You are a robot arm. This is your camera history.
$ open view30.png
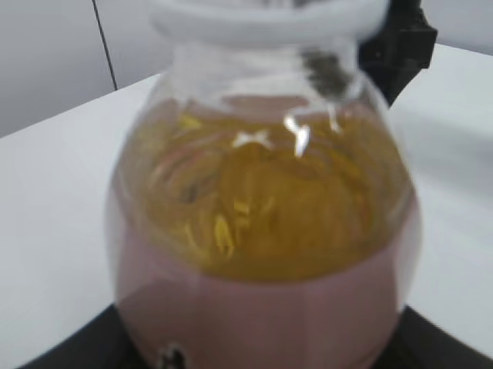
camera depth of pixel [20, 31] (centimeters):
44.5
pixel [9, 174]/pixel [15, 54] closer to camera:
pixel [9, 174]
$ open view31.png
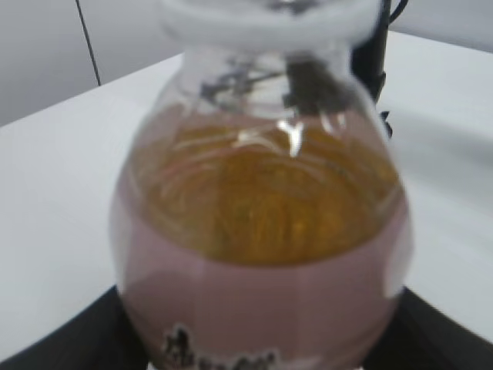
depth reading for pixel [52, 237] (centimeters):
27.9
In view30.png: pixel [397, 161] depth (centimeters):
35.0
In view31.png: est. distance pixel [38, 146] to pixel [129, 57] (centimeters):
25.0
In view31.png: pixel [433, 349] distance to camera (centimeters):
7.2
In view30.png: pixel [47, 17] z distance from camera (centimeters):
45.9
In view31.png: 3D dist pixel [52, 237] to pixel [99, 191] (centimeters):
5.4
